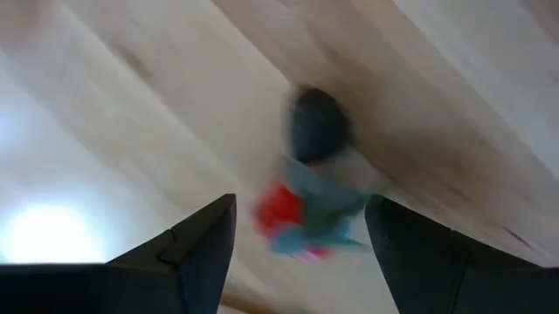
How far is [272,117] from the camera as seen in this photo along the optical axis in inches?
4.68

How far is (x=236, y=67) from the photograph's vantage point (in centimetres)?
11.8

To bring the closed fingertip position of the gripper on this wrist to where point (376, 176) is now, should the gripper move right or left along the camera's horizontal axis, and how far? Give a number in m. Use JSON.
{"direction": "right", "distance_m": 0.028}

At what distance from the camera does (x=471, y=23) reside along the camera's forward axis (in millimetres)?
99

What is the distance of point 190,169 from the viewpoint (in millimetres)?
131

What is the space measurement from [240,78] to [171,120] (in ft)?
0.124

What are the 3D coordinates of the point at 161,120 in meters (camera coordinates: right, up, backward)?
(-0.055, 0.018, -0.129)

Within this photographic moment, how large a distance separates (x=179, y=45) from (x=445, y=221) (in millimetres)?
133

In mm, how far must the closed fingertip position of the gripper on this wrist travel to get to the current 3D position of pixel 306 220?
6

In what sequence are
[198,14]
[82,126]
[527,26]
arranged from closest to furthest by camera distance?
[527,26] → [198,14] → [82,126]

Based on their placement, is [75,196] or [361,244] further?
[75,196]

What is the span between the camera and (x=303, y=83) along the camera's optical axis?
114 millimetres

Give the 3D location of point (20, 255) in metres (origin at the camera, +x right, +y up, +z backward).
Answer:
(-0.150, -0.055, -0.161)

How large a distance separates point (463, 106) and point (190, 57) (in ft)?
0.363

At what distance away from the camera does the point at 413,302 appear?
0.077 m

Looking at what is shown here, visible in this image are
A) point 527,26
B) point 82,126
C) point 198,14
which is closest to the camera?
point 527,26

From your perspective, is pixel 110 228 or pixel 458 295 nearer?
pixel 458 295

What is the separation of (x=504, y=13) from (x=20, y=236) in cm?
25.1

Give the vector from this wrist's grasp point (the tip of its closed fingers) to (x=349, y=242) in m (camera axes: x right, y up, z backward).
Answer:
(0.018, -0.014, -0.005)

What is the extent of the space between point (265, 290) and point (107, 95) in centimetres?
11.8

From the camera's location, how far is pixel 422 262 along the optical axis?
7.2 centimetres

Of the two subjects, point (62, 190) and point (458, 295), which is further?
point (62, 190)

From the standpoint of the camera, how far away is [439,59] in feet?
0.338

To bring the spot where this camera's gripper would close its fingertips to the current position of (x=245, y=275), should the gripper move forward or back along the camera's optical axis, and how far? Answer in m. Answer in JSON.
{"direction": "forward", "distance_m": 0.025}

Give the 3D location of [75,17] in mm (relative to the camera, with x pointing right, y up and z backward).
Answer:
(-94, 65, -128)

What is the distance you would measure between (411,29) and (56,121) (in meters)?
0.167

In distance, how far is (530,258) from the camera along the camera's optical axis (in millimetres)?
110
